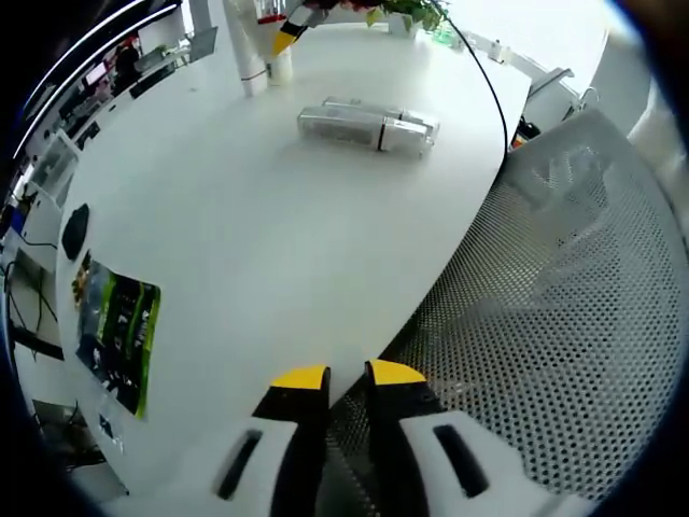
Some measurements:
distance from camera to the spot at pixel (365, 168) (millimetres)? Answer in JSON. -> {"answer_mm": 191}
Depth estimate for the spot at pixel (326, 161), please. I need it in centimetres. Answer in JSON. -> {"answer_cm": 19.4}
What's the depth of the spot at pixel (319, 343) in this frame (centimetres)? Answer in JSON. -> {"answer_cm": 13.1}
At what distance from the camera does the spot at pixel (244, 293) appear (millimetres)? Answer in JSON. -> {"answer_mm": 140}
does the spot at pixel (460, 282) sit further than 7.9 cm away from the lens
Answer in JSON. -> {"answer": true}
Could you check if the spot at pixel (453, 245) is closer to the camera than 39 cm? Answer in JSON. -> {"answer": true}
